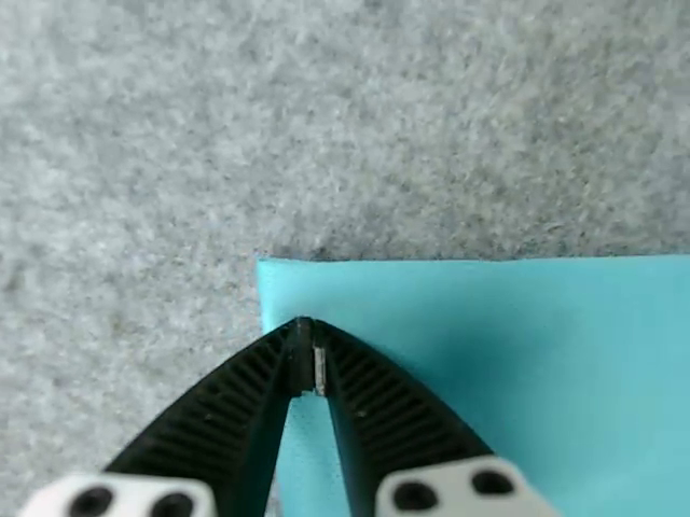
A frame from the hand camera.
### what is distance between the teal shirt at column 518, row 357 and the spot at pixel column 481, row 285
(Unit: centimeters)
2.1 centimeters

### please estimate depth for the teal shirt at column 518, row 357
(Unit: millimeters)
122 millimeters

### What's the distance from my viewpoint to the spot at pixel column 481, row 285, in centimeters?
11.7 centimeters

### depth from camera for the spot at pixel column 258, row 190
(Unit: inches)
4.3 inches

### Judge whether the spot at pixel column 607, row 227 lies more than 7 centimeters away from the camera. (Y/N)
Y

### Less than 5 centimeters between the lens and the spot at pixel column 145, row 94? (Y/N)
N

